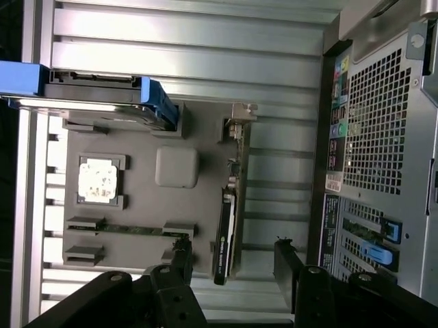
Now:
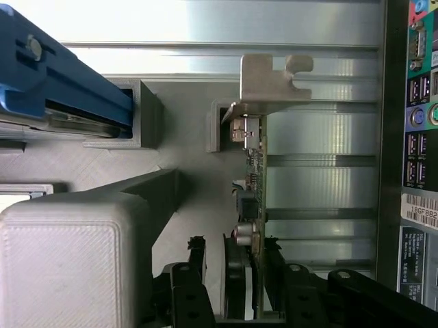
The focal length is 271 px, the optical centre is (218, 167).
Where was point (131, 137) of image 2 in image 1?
[175, 130]
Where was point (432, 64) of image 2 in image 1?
[340, 102]
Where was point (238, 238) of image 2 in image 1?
[229, 184]
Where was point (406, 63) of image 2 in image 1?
[332, 99]
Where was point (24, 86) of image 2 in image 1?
[161, 109]
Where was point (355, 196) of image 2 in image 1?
[301, 175]
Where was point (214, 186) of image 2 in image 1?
[217, 164]
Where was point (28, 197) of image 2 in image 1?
[111, 162]
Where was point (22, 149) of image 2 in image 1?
[106, 134]
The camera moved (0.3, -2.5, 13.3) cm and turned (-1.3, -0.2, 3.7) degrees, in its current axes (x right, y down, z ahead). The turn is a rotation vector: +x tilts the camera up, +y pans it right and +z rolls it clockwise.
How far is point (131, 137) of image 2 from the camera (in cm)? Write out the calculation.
Match in image 1: (175, 130)
Lens distortion: small
Corrected for the turn = (175, 130) rotated by (1.3, 0.2, -3.7) degrees = (173, 127)
Parallax in x = 173 − 131 = 42 px
Pixels from centre = 173 − 218 = -45 px
Depth = (focal length × move right − pixels from centre × move ahead) / parallax = (271 × 0.3 − (-45) × 13.3) / 42 = (81.3 − (-598.5)) / 42 = 679.8 / 42 = 16.2 cm
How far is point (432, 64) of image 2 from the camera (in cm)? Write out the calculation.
Match in image 1: (340, 102)
Lens distortion: small
Corrected for the turn = (340, 102) rotated by (1.3, 0.2, -3.7) degrees = (337, 88)
Parallax in x = 337 − 432 = -95 px
Pixels from centre = 337 − 218 = 119 px
Depth = (focal length × move right − pixels from centre × move ahead) / parallax = (271 × 0.3 − 119 × 13.3) / (-95) = (81.3 − 1582.7) / (-95) = -1501.4 / (-95) = 15.8 cm
